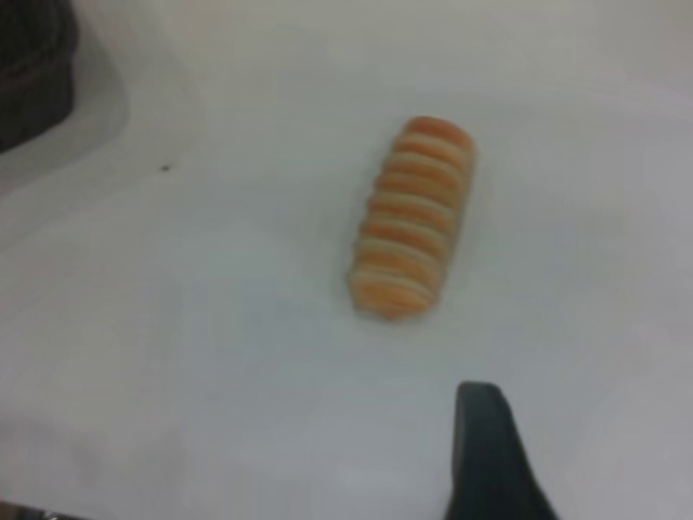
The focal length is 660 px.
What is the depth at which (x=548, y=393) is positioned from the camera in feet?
1.374

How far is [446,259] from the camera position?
1.400ft

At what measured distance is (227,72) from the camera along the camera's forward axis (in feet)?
1.732

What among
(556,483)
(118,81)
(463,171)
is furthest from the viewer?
(118,81)

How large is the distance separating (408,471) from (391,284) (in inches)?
4.55

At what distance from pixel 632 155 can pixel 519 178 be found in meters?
0.083

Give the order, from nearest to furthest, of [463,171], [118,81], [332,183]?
1. [463,171]
2. [332,183]
3. [118,81]

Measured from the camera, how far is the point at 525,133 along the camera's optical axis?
1.614ft

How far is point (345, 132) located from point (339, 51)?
0.251 feet

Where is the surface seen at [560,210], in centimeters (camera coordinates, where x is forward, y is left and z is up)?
(46.6, -15.5, 3.9)

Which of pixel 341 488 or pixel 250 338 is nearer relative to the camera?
pixel 341 488

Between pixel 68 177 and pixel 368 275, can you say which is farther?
pixel 68 177

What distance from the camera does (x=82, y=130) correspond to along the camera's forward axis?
1.687 feet

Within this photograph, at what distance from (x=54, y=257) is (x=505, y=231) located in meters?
0.321

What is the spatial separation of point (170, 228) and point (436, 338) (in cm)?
20.6

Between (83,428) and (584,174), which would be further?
(584,174)

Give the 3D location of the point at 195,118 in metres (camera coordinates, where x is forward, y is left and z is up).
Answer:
(0.513, 0.113, 0.114)

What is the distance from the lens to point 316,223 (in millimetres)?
473

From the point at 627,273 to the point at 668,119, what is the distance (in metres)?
0.131

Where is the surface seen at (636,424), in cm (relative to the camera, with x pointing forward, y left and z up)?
(40.9, -18.2, -9.8)

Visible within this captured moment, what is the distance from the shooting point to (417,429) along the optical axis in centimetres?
41.5

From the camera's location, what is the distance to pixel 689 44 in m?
0.514

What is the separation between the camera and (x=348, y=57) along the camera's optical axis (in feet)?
1.730
